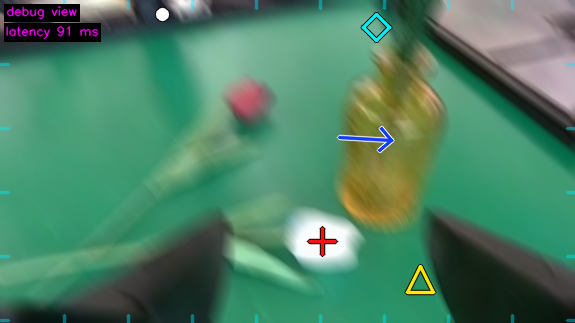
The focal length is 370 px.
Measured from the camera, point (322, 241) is 251 mm away.
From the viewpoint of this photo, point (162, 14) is 551 mm away.
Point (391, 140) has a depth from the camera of 228 mm.
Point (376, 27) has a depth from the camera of 529 mm.
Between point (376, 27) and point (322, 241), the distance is 387 mm.
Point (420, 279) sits 247 mm from the camera.
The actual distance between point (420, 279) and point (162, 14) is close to 512 mm.
